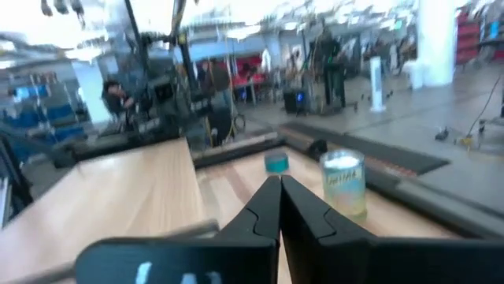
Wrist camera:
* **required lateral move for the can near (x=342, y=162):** Right
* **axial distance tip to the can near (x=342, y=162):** 27.8 centimetres
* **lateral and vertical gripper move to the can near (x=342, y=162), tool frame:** Right 12.9 centimetres / down 11.8 centimetres
